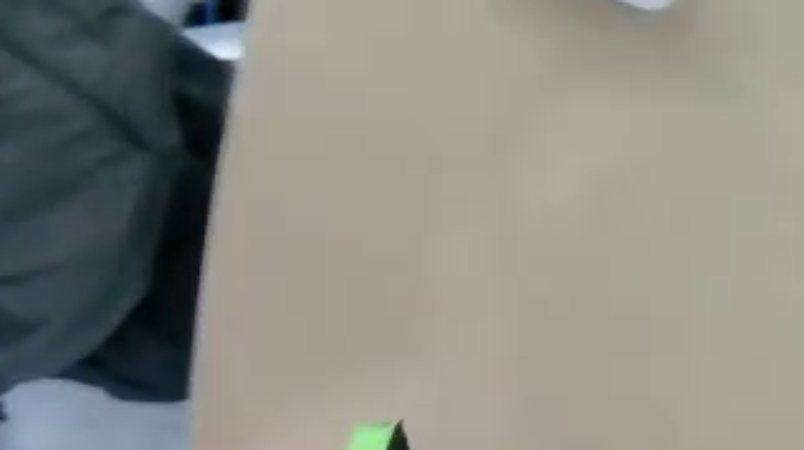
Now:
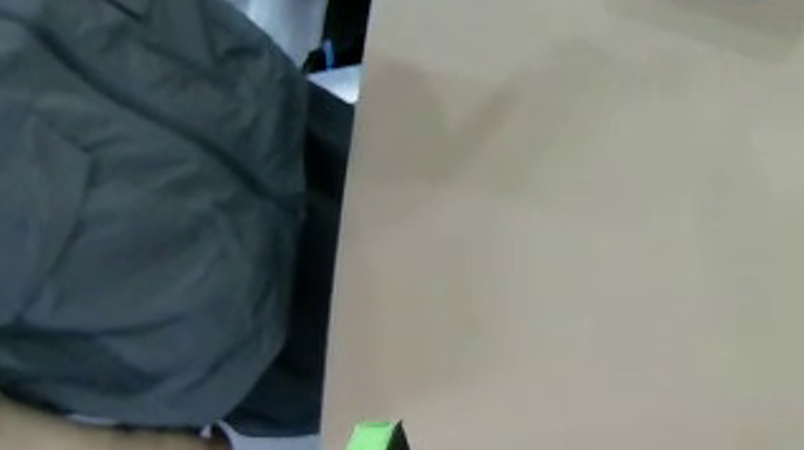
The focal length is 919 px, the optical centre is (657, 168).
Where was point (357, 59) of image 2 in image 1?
[241, 17]
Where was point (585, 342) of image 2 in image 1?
[446, 344]
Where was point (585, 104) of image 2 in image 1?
[459, 106]
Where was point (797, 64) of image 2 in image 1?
[672, 81]
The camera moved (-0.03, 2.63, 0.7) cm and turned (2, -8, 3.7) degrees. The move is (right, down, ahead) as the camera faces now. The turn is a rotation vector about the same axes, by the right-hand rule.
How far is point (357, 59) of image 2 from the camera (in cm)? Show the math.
Match in image 1: (241, 17)
Lens distortion: too large to triangulate
Depth ≈ 167.1 cm
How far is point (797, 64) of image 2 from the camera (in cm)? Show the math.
Match in image 1: (672, 81)
Lens distortion: small
Without the rotation = (672, 81) rotated by (-2, 8, -3.7) degrees = (796, 108)
Shift in y = 108 - 64 = 44 px
Pixels from centre = 108 - 168 = -60 px
Depth = (focal length × move down - pixels from centre × move ahead) / shift = (919 × 2.63 - (-60) × 0.7) / 44 = (2416.97 - (-42)) / 44 = 2458.97 / 44 = 55.9 cm
